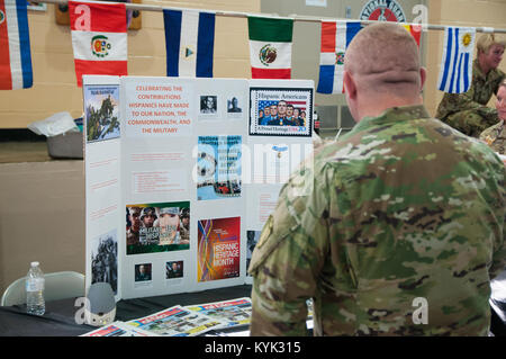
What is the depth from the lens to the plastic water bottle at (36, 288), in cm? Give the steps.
Edge pixels: (34, 261), (35, 315)
Actual span parallel to the image plane ~ 19.6 cm
Span in the image = sqrt((35 - 34)**2 + (315 - 261)**2) = 54 px
Focal length ~ 500 px
Depth = focal length * actual span / span in the image = 500 * 19.6 / 54 = 181.5 cm
